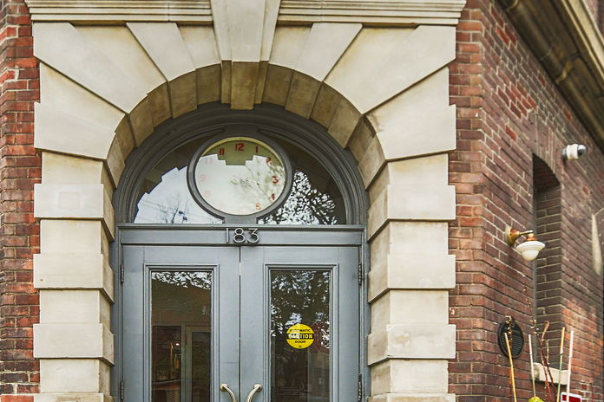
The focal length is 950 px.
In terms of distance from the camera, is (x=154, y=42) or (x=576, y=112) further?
(x=576, y=112)

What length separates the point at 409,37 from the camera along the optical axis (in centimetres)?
697

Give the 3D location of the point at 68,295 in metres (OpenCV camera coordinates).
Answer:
(-1.61, 0.65, 6.53)

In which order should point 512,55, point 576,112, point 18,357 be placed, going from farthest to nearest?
1. point 576,112
2. point 512,55
3. point 18,357

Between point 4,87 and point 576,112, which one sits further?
point 576,112

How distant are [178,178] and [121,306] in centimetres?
109

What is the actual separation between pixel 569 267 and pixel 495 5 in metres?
3.44

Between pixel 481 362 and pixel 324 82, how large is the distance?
2.29 meters

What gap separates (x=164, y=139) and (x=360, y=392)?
245 cm

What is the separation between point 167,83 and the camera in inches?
269

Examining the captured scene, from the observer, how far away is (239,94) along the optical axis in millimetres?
7178

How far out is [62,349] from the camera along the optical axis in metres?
6.47

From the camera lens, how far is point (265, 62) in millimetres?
6840

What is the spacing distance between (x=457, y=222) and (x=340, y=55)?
4.83ft

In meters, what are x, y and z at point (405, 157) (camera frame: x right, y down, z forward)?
(0.74, -0.32, 6.88)

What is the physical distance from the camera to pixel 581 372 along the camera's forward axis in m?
10.4

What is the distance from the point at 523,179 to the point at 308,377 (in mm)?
2487

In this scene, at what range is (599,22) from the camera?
12346 millimetres

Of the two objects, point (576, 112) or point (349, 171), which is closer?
point (349, 171)

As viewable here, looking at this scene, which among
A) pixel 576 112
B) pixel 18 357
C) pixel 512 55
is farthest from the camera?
pixel 576 112

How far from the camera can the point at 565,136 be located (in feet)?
32.2

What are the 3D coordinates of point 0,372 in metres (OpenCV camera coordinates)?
(-2.09, 1.19, 6.55)

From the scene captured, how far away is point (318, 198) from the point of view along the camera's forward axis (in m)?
7.56
